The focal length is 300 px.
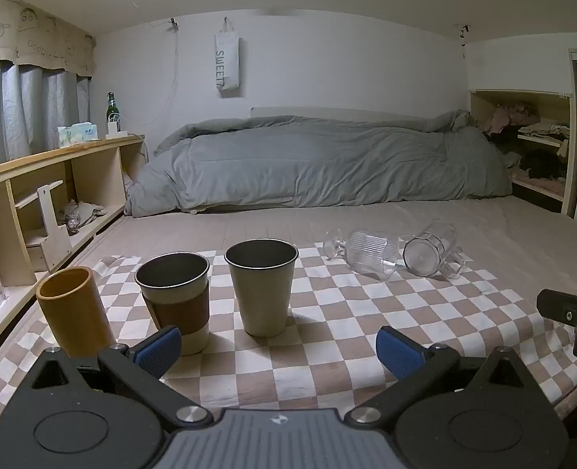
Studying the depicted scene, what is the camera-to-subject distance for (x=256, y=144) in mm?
1207

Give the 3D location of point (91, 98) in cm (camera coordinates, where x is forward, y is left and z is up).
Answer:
(121.4, 104.9, 76.5)

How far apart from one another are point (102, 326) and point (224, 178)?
0.882m

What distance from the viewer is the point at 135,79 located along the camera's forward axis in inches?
48.50

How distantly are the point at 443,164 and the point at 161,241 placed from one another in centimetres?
128.6

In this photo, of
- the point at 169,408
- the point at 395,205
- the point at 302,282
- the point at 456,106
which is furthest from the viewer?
the point at 456,106

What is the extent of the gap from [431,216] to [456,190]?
0.355m

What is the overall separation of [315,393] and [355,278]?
9.49 inches

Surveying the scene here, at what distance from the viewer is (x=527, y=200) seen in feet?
4.163

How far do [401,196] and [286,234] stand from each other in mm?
614

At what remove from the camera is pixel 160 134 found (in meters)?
1.362

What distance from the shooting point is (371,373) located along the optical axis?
288mm

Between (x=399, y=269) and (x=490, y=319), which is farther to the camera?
(x=399, y=269)

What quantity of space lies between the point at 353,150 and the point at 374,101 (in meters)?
0.444

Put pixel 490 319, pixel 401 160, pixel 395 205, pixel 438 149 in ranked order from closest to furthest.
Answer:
pixel 490 319 → pixel 395 205 → pixel 401 160 → pixel 438 149

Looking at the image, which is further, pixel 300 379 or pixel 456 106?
pixel 456 106

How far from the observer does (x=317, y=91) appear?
55.89 inches

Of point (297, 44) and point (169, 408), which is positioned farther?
point (297, 44)

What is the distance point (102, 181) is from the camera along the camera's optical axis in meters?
1.062

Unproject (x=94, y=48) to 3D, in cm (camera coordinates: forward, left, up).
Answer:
(111.3, 103.5, 105.0)

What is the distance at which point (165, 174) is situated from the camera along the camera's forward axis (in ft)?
3.474

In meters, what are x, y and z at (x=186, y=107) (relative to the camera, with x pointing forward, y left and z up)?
(1.340, 0.507, 0.652)

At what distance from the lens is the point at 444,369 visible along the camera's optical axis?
0.247 ft
